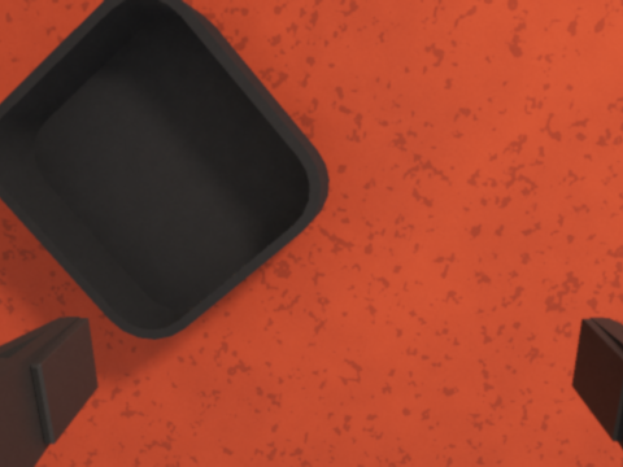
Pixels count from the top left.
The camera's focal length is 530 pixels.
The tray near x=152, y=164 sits 0.232 metres from the camera.
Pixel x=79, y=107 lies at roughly 0.233 metres from the camera.
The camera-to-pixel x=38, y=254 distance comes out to 0.250 metres.
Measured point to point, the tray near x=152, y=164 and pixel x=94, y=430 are 0.131 metres apart.
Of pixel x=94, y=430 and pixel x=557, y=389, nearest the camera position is pixel x=557, y=389.
